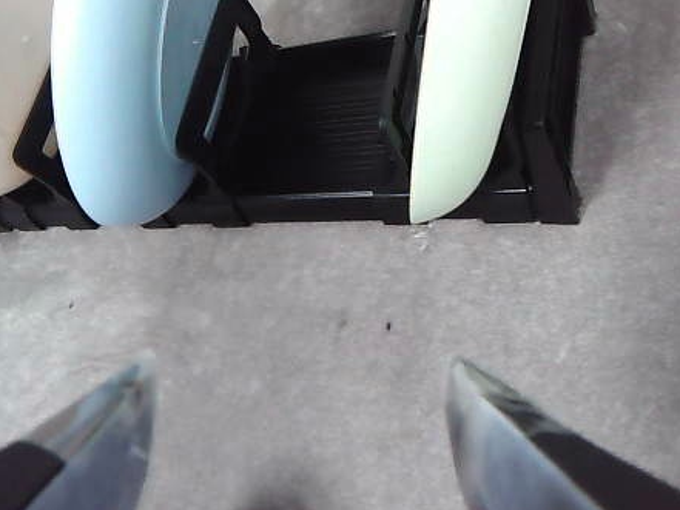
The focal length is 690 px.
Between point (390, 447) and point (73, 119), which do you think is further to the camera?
point (390, 447)

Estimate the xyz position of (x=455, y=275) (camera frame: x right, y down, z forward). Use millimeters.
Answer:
(55, 9, 332)

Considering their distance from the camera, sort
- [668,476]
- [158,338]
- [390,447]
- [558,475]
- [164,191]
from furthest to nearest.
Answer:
[158,338] → [164,191] → [390,447] → [668,476] → [558,475]

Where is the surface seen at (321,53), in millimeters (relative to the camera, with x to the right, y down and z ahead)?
(-11, -119, 407)

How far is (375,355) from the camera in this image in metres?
0.33

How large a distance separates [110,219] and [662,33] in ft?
0.91

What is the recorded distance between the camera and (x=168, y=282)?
0.41 m

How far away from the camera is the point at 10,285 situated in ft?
1.52

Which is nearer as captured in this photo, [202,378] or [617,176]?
[617,176]

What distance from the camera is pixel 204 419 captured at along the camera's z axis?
356 millimetres

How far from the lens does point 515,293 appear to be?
1.037 feet

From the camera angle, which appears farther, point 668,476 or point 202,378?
point 202,378

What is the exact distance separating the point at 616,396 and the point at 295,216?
18.3cm

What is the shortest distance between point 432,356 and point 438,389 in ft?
0.05

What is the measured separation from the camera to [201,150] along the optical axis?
353mm

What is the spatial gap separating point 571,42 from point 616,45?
0.170ft

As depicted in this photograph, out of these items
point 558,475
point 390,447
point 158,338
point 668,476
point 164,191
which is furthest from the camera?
point 158,338

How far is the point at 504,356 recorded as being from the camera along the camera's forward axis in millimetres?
306

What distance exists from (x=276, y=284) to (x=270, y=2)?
0.22 meters

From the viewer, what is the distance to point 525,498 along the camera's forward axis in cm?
10.0

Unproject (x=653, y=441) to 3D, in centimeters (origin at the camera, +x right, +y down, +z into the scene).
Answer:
(11.7, 7.0, 26.9)

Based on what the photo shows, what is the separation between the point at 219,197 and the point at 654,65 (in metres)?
0.23

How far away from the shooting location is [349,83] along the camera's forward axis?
0.41 metres
